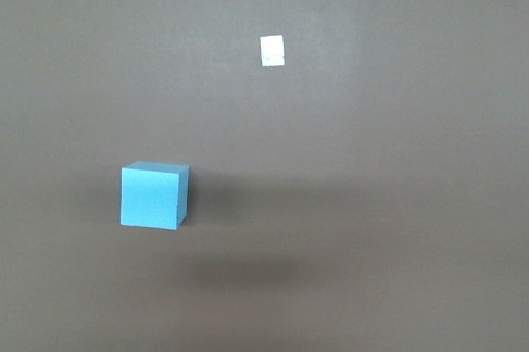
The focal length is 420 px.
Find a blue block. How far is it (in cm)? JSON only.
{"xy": [153, 187], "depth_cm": 43.5}
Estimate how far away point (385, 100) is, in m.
0.46
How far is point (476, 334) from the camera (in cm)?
54.5
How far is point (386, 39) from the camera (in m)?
0.44
